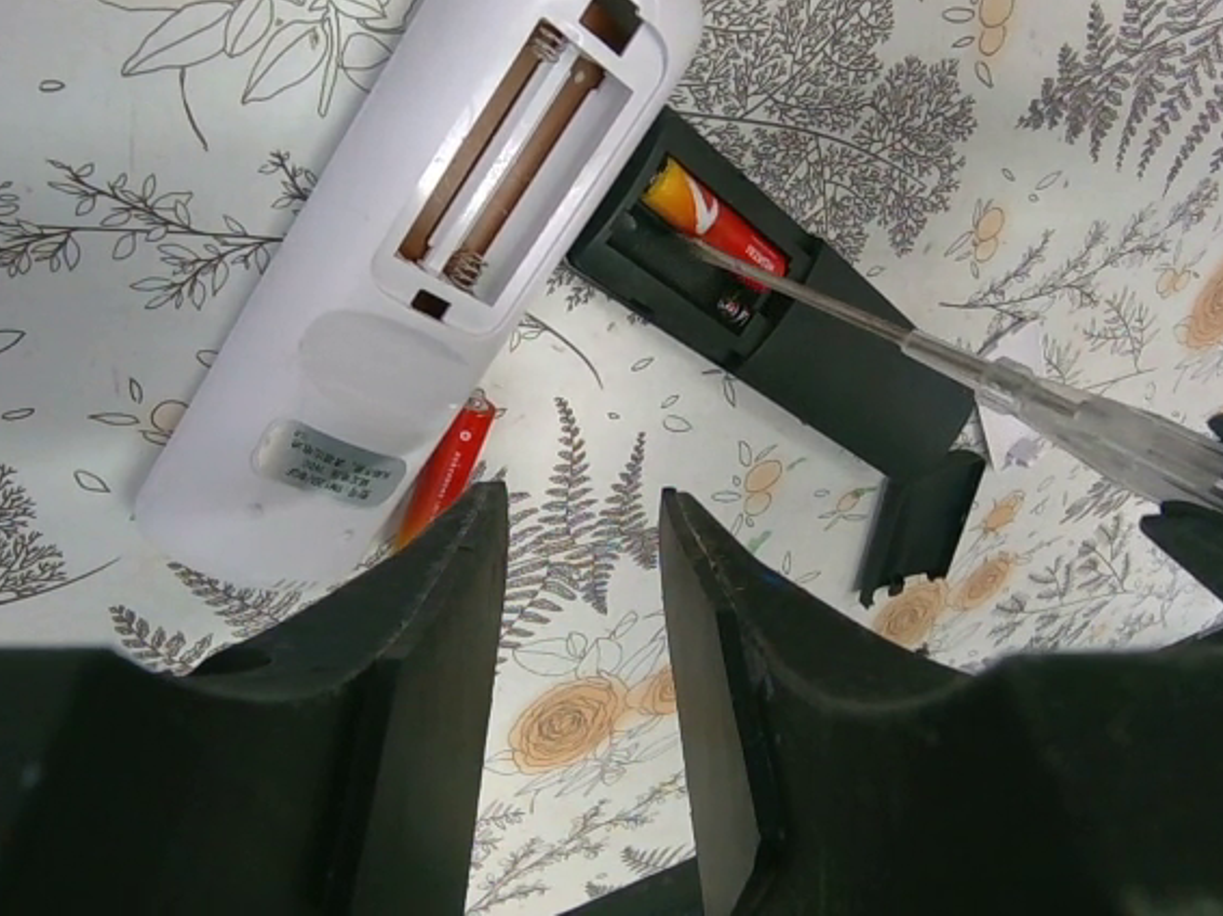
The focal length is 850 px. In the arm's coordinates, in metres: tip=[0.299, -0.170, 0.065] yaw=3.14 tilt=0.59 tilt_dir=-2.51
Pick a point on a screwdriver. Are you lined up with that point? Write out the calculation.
Screwdriver: at (1152, 456)
Spot straight below the gripper: (487, 396)
Error right in the picture ≈ 0.080 m
Error up in the picture ≈ 0.014 m, after correcting for the viewing angle (in raw pixels, the point is below the landing spot)
Picture right, in the arm's axes = (cos(yaw), sin(yaw)) = (cos(3.14), sin(3.14)) = (-1.000, 0.002)
Picture up, in the arm's axes = (-sin(yaw), cos(yaw)) = (-0.002, -1.000)
Move = error right × picture right + error up × picture up = 0.080 × (-1.000, 0.002) + 0.014 × (-0.002, -1.000) = (-0.080, -0.014) m
Goal = tip + move = (0.299, -0.170) + (-0.080, -0.014) = (0.219, -0.184) m
Length of the move = √((-0.080)² + (-0.014)²) = 0.081 m
Lined up (within 0.02 m)? 0.081 ≥ 0.02, so no
